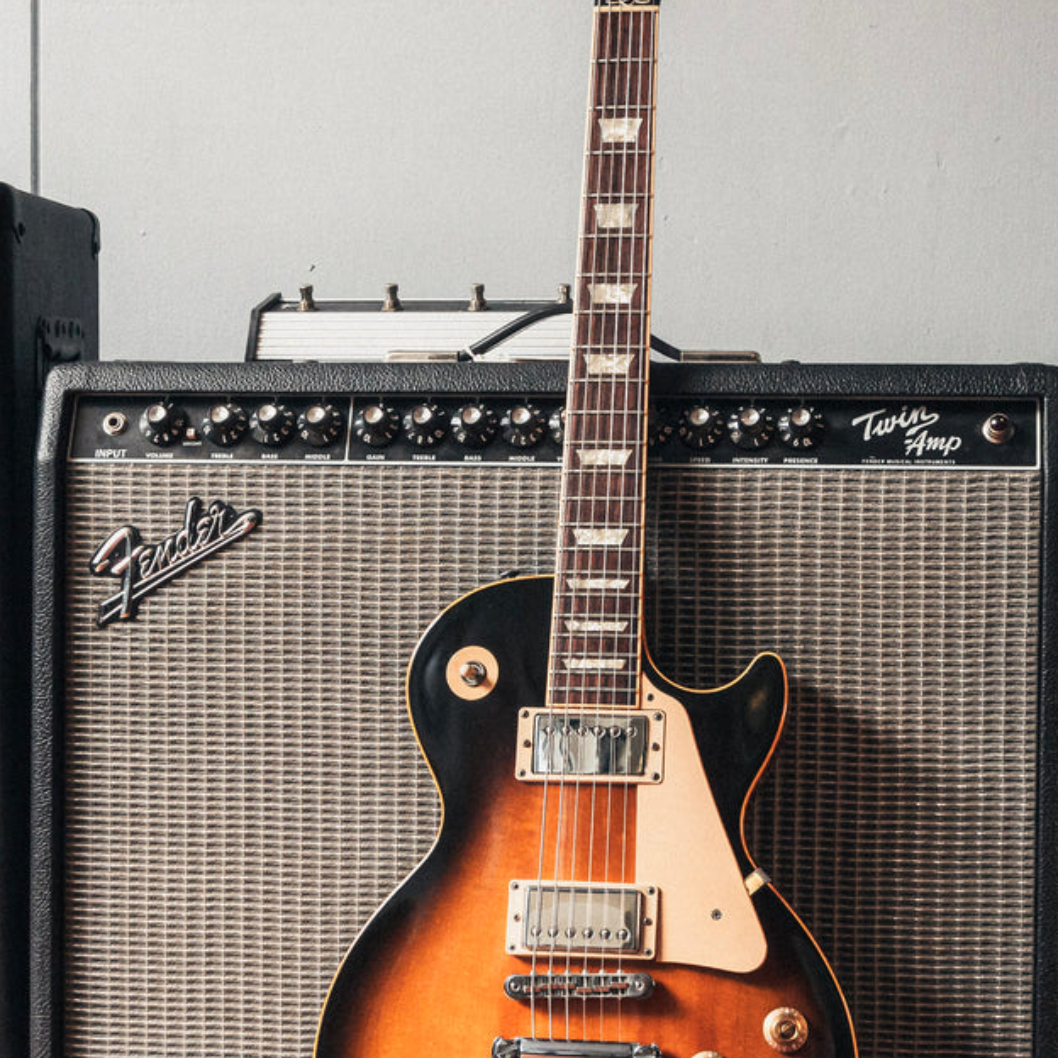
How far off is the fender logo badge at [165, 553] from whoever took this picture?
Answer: 148.7 centimetres
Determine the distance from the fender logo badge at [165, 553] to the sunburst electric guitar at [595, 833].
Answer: 36.2 centimetres
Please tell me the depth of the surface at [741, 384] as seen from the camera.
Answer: 145.1 centimetres
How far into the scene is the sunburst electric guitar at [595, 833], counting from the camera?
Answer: 138.6 centimetres
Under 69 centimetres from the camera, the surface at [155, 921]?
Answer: no
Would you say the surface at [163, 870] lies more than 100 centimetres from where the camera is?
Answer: yes
